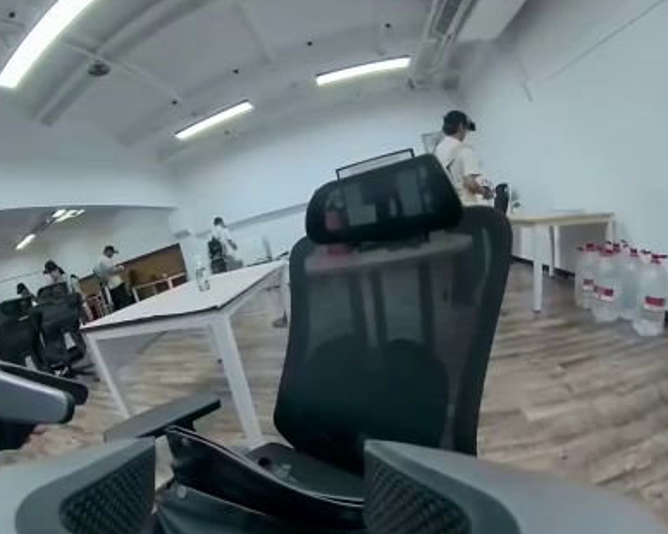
**Question:** Could you estimate how far the surface at (264,162) is from the camera? A rough figure will do.
**Answer:** Maybe 4.7 meters.

**Question:** Between the surface at (229,131) and the surface at (112,136), which is further from where the shot was taken?
**Answer:** I think the surface at (229,131).

**Question:** Out of the surface at (150,204) and the surface at (255,345), which is closer in?
**Answer:** The surface at (255,345) is in front.

**Question:** distance camera the surface at (216,367)
A rough figure will do.
**Answer:** 1.9 meters.

